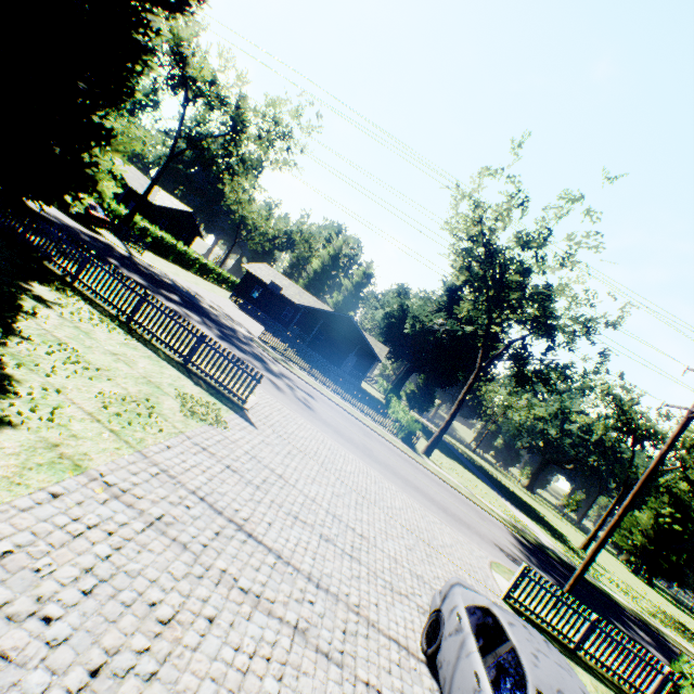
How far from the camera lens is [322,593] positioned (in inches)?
231

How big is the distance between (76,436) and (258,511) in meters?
3.41

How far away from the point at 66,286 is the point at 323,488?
1054 cm

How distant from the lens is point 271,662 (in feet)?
13.8

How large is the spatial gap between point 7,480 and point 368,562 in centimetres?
658

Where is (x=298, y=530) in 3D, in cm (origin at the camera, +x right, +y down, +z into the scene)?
(-99, 376, 711)

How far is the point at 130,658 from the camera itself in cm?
334

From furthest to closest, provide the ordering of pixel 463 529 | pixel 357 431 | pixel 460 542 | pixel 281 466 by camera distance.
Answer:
pixel 357 431 → pixel 463 529 → pixel 460 542 → pixel 281 466

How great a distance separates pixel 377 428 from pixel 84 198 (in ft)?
66.8

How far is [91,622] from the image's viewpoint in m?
3.40

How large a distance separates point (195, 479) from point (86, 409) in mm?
2356

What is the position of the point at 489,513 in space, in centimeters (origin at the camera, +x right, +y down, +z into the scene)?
(935, 1091, 2275)

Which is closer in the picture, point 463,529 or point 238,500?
point 238,500

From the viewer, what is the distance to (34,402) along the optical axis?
18.5ft

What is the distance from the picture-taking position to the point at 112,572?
13.0 feet

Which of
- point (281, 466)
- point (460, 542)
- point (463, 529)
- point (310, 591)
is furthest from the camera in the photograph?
point (463, 529)

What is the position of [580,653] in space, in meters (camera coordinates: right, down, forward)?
(7.13, 9.35, 10.59)

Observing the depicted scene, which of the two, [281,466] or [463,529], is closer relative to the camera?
[281,466]

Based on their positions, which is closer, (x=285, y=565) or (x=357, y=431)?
(x=285, y=565)

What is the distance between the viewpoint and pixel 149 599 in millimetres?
3963

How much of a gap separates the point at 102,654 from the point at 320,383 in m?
24.0

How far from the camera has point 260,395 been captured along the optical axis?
14.0 metres

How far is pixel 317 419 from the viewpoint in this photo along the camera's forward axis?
1645cm
